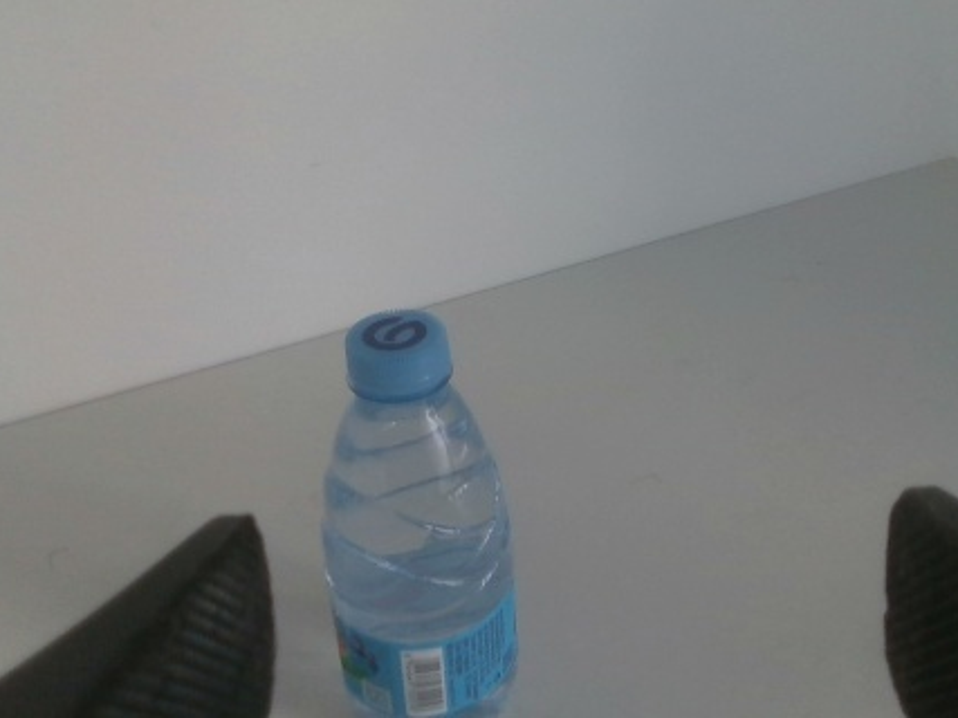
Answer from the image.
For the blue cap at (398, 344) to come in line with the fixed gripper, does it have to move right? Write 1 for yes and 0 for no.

1

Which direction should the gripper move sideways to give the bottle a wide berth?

right

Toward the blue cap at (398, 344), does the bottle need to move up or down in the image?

up

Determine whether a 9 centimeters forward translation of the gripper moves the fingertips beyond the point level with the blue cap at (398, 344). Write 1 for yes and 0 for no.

0

